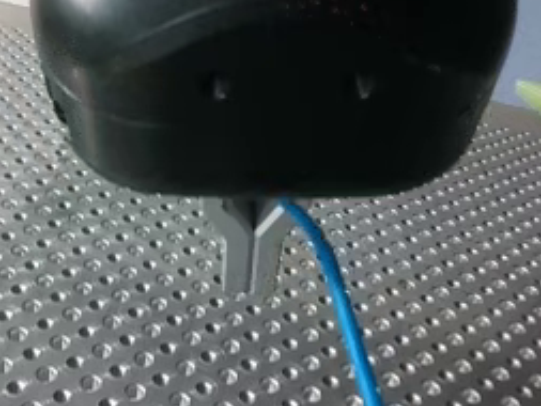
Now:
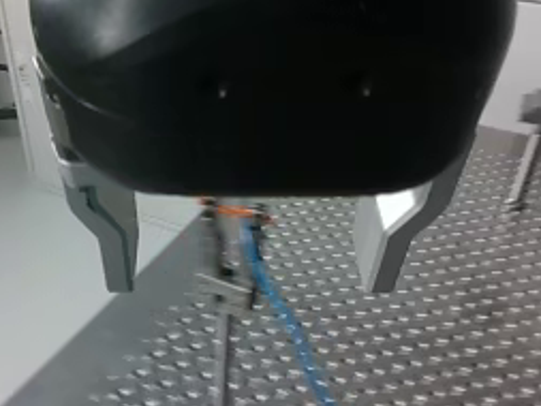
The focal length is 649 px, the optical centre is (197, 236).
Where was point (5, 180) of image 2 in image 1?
out of view
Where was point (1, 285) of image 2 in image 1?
out of view
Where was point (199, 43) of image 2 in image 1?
on the gripper
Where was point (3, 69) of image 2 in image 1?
out of view
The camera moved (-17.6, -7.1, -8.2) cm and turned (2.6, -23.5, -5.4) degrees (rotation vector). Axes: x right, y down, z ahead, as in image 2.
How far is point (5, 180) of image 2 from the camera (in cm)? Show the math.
In image 1: out of view, so can't triangulate
Depth by eye ≈ 209.2 cm
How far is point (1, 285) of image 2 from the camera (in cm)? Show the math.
In image 1: out of view, so can't triangulate
Depth by eye ≈ 167.6 cm
